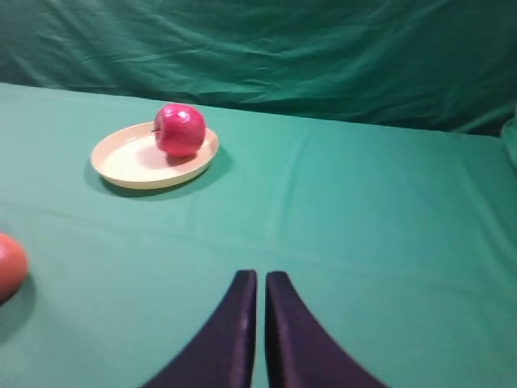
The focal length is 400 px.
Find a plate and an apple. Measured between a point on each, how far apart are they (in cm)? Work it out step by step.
Plate: pixel (129, 164), depth ≈ 60.0 cm
Apple: pixel (180, 130), depth ≈ 55.8 cm
Offset across the image ≈ 9.5 cm
Depth offset = 60.0 − 55.8 = 4.2 cm
Straight-line distance = √(offset across the image² + depth offset²) = √(9.5² + 4.2²) = 10.4 cm
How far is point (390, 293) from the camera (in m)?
0.395
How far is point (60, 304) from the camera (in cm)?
39.4
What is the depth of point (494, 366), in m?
0.331
